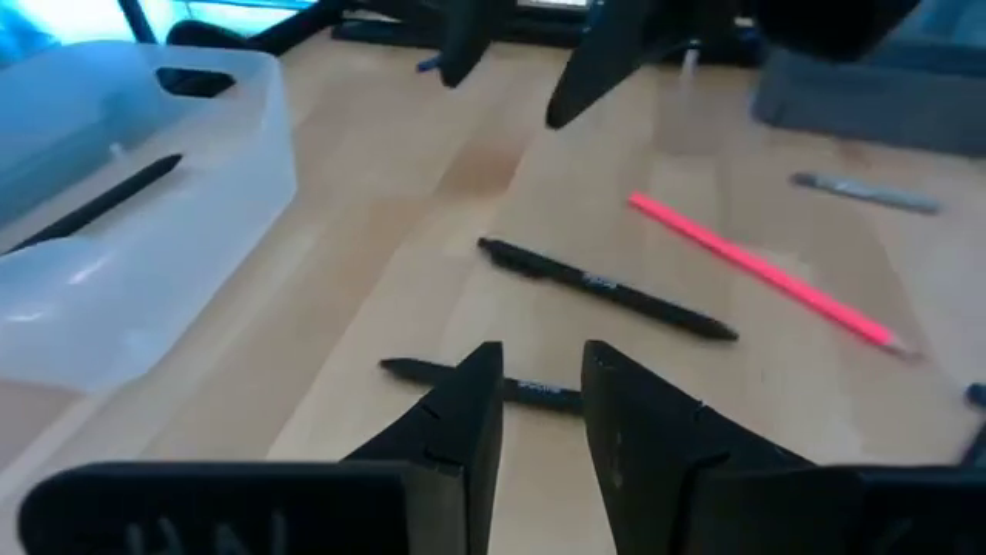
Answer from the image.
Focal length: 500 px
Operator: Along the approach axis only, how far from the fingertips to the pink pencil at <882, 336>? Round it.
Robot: 13 cm
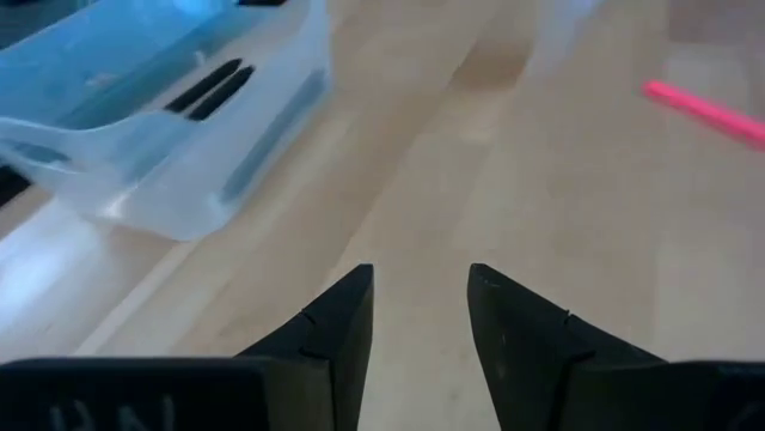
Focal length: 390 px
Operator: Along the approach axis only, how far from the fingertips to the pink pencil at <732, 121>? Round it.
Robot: 13 cm
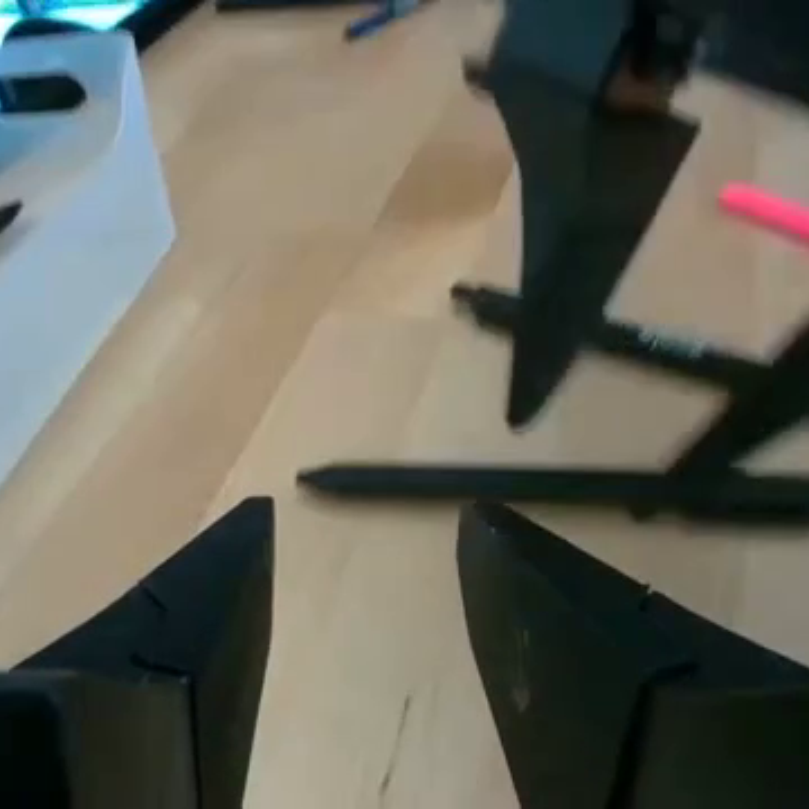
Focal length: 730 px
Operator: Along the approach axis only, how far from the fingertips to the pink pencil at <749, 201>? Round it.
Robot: 18 cm
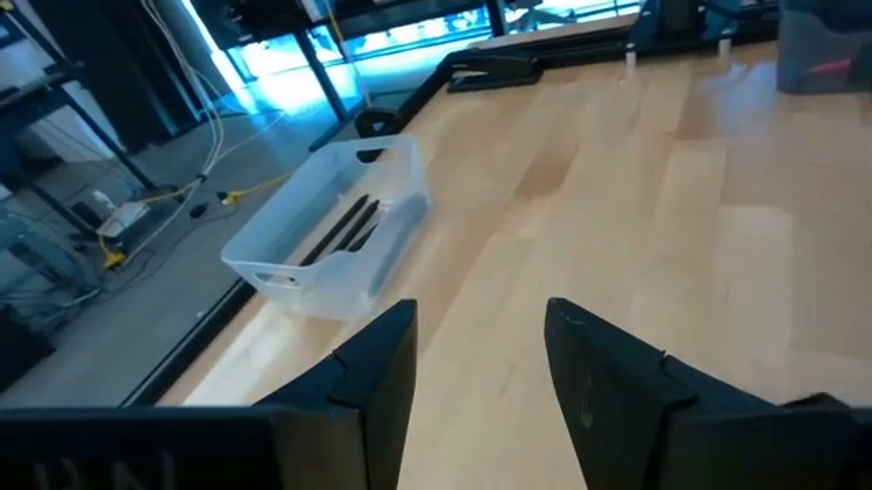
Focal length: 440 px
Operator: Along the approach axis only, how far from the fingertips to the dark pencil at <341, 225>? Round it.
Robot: 40 cm
